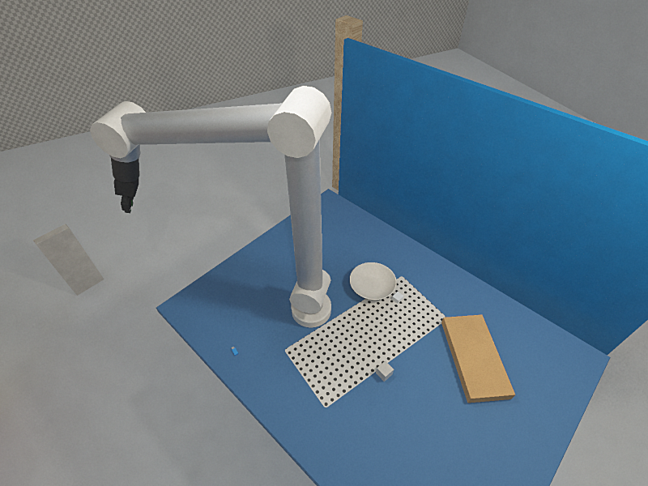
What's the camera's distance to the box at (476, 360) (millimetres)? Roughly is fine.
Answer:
approx. 1085 millimeters
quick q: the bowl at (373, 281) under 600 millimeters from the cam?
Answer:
no
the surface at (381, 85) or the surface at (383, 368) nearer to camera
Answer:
the surface at (383, 368)
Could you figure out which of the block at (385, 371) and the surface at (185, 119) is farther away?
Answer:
the block at (385, 371)
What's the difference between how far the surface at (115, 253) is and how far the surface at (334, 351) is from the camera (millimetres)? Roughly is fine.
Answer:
approx. 1293 millimeters
